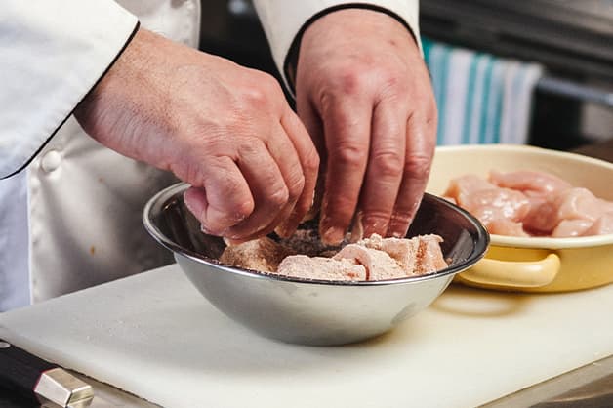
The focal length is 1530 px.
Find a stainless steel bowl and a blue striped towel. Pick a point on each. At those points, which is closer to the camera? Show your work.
Stainless steel bowl: pixel (306, 295), depth ~ 83.6 cm
Blue striped towel: pixel (480, 95), depth ~ 181.3 cm
Comparison: 83.6 < 181.3
Closer: stainless steel bowl
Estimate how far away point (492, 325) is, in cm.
92.2
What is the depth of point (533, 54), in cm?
186.4
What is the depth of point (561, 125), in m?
1.85
